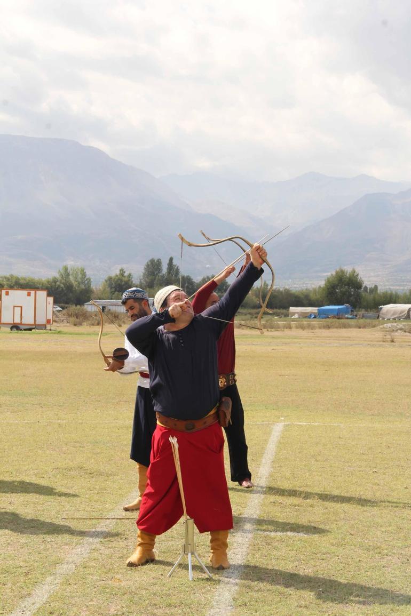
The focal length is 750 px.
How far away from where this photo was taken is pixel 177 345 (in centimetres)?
529

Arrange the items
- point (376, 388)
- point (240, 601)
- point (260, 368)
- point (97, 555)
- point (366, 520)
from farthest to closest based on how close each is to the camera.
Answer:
1. point (260, 368)
2. point (376, 388)
3. point (366, 520)
4. point (97, 555)
5. point (240, 601)

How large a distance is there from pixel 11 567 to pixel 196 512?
1.31m

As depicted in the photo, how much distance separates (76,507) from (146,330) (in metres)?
2.43

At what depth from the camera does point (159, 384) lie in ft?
17.5

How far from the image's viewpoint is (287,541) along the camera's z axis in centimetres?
592

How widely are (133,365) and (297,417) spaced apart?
774 cm

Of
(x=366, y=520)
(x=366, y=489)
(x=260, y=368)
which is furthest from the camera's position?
(x=260, y=368)

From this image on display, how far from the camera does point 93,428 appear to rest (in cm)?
1200

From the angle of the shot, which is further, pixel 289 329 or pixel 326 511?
pixel 289 329

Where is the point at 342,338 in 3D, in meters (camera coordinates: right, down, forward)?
(9.66, 2.15, 52.66)

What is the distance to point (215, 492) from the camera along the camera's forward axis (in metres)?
5.23

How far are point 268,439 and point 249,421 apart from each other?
2.05m

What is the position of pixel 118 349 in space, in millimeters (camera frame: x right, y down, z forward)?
(-727, 343, 6223)

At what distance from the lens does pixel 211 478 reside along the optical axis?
205 inches

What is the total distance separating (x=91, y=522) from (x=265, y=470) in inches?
114

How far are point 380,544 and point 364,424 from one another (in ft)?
23.8

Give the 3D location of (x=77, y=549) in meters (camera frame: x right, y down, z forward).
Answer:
(-0.96, 1.80, 5.57)

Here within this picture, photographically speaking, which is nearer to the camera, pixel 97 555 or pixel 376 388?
pixel 97 555

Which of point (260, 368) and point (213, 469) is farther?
point (260, 368)

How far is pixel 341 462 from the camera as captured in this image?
932 centimetres

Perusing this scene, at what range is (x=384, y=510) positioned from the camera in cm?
693

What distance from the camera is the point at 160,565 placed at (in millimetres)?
5258
